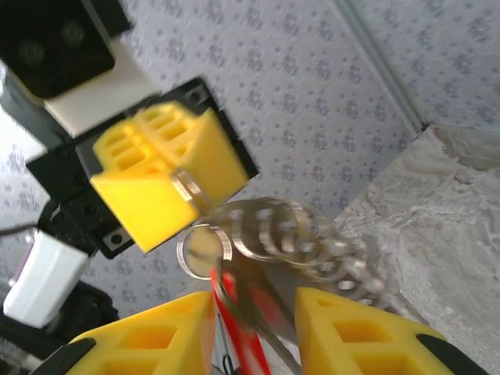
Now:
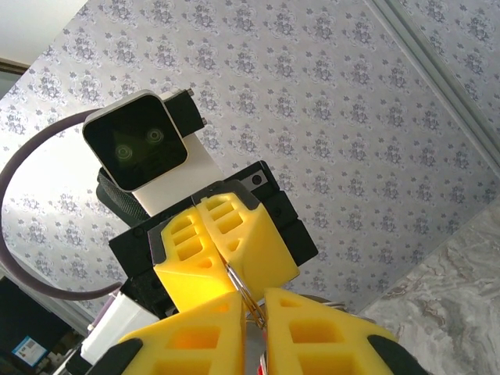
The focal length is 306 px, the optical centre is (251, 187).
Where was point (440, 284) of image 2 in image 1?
[361, 223]
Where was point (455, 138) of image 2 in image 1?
[375, 92]
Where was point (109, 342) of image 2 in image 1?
[34, 295]
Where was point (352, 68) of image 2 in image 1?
[283, 17]
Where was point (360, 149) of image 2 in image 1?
[292, 101]
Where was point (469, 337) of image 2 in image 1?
[383, 262]
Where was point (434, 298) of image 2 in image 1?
[356, 235]
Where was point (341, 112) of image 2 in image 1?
[273, 64]
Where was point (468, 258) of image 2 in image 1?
[384, 199]
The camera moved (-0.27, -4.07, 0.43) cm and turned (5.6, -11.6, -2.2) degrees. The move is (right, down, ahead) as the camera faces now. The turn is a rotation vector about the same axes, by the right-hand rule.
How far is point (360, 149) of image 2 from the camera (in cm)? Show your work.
Match in image 1: (292, 101)
Lens distortion: small
Without the rotation = (292, 101) rotated by (-5.6, 11.6, 2.2) degrees = (359, 132)
Parallax in y = 132 − 149 = -17 px
Pixels from centre = 132 − 187 = -55 px
Depth = (focal length × move down − pixels from centre × move ahead) ÷ parallax = (306 × (-4.07) − (-55) × 0.43) ÷ (-17) = (-1245.42 − (-23.65)) ÷ (-17) = -1221.77 ÷ (-17) = 71.9 cm
